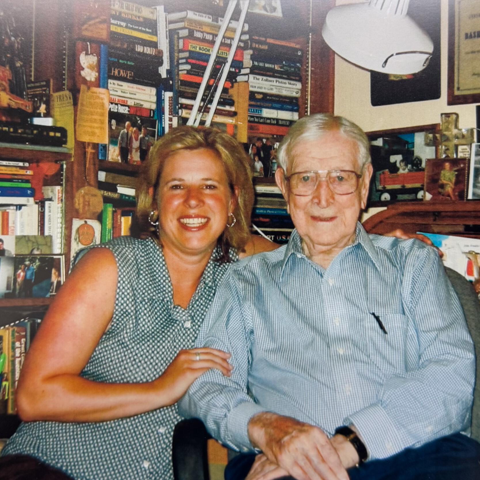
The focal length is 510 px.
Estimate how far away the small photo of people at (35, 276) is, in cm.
209.6
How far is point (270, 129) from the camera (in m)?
2.588
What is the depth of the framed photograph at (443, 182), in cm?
206.1
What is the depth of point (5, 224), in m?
2.049
